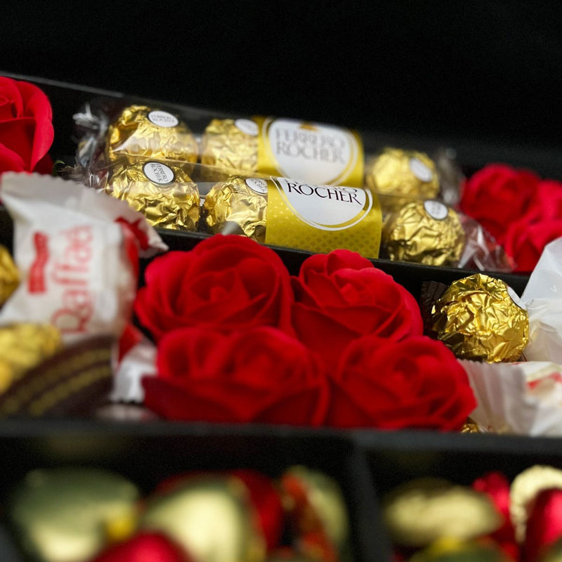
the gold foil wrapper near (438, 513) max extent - 3.1 cm
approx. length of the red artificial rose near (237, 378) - 5.2 cm
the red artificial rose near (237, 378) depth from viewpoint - 24.0 cm
